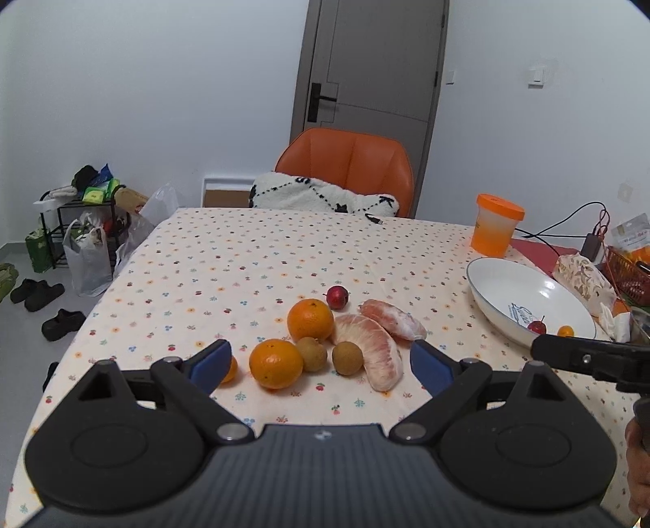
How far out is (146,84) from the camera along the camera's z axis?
4.108ft

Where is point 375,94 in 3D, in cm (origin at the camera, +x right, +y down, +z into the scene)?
(30.8, -104.0, 154.1)

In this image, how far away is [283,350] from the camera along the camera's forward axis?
210 millimetres

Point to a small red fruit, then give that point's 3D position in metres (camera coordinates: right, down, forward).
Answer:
(338, 297), at (0.015, 0.026, 0.308)

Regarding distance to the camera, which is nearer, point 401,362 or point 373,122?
point 401,362

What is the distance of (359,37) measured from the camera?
4.420ft

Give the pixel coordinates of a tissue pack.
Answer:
(584, 280)

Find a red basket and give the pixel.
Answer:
(627, 272)

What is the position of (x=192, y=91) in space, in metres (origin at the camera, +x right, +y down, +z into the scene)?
(-0.725, -1.002, 1.349)

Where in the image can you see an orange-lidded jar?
[495, 230]

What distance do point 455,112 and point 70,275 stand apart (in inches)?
100.20

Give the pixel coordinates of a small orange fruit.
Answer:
(232, 369)

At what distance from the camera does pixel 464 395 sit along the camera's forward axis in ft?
0.237

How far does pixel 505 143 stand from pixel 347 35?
105.3cm

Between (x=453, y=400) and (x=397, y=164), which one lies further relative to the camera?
(x=397, y=164)

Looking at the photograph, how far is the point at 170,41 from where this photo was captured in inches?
45.56

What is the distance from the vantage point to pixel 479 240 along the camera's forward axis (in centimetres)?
52.7

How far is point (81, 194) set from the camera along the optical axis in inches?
51.78

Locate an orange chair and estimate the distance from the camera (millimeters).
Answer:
(345,171), 1023 millimeters

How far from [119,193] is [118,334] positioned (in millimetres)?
1539

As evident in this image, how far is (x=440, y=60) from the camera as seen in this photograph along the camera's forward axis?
1.459m

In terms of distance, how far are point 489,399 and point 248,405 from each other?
167 millimetres

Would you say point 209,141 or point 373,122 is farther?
point 373,122
